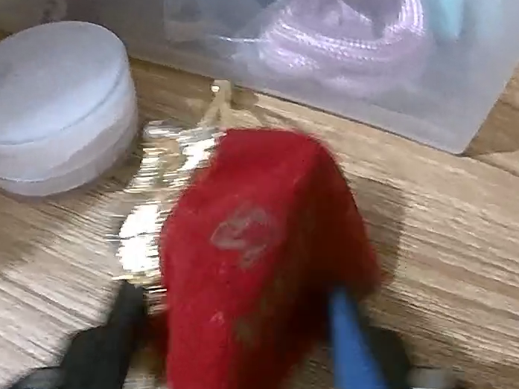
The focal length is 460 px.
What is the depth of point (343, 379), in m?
0.091
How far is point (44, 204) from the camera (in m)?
0.147
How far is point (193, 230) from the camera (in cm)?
10.2
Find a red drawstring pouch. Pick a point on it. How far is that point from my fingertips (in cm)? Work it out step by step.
Where the fingertips would meet: pixel (236, 307), depth: about 12.9 cm
Red drawstring pouch: pixel (265, 230), depth: about 9.7 cm
Ahead = object depth - fingertip depth = 9.7 - 12.9 = -3.2 cm
Right of the fingertips: about 0.6 cm
Down from the fingertips: about -2.6 cm
Total distance = sqrt(ahead^2 + right^2 + down^2) = sqrt((-3.2)^2 + 0.6^2 + (-2.6)^2) = 4.2 cm
